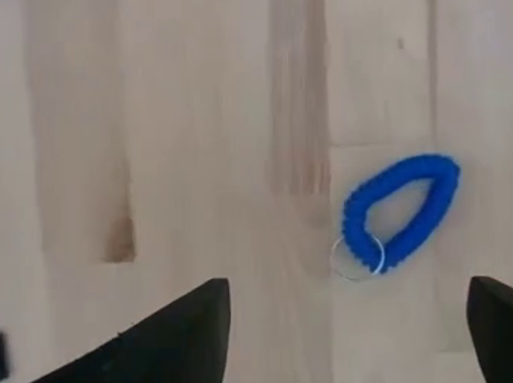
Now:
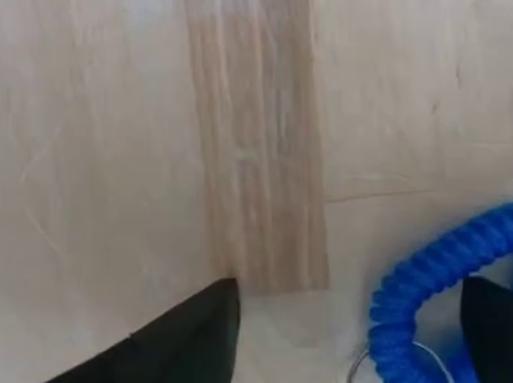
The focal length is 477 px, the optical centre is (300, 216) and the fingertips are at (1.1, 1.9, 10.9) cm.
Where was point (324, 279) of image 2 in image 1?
[326, 188]
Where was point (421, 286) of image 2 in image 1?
[370, 197]
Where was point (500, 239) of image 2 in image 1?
[410, 173]
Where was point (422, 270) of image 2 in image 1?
[371, 189]
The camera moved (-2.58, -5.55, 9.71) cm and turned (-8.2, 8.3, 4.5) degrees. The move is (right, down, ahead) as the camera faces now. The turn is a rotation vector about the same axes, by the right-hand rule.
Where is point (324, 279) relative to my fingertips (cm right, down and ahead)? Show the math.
In image 1: (326, 188)
Lens distortion: small
With the camera's turn undone = (326, 188) rotated by (8.2, -8.3, -4.5) degrees = (251, 119)
Shift in y = 119 - 279 = -160 px
Pixels from centre = 119 - 216 = -97 px
Depth = (focal length × move down - pixels from centre × move ahead) / shift = (477 × (-5.55) - (-97) × 9.71) / (-160) = (-2647.35 - (-941.87)) / (-160) = -1705.48 / (-160) = 10.7 cm
Right of the camera = (x - centre x) × depth / focal length = (324 - 300) × 10.7 / 477 = 0.5 cm
Down from the camera = (y - centre y) × depth / focal length = (279 - 216) × 10.7 / 477 = 1.4 cm
Offset = (right, down, depth) - fingertips = (0.5, 1.4, 10.7) - (1.1, 1.9, 10.9) = (-0.6, -0.5, -0.2) cm
Between the fingers? yes
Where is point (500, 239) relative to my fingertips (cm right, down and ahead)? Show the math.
In image 1: (410, 173)
Lens distortion: small
With the camera's turn undone = (410, 173) rotated by (8.2, -8.3, -4.5) degrees = (334, 99)
Shift in x = 334 - 500 = -166 px
Pixels from centre = 334 - 300 = 34 px
Depth = (focal length × move right - pixels from centre × move ahead) / shift = (477 × (-2.58) - 34 × 9.71) / (-166) = (-1230.66 - 330.14) / (-166) = -1560.8 / (-166) = 9.4 cm
Right of the camera = (x - centre x) × depth / focal length = (500 - 300) × 9.4 / 477 = 3.9 cm
Down from the camera = (y - centre y) × depth / focal length = (239 - 216) × 9.4 / 477 = 0.5 cm
Offset = (right, down, depth) - fingertips = (3.9, 0.5, 9.4) - (1.1, 1.9, 10.9) = (2.8, -1.4, -1.5) cm
Between the fingers? no
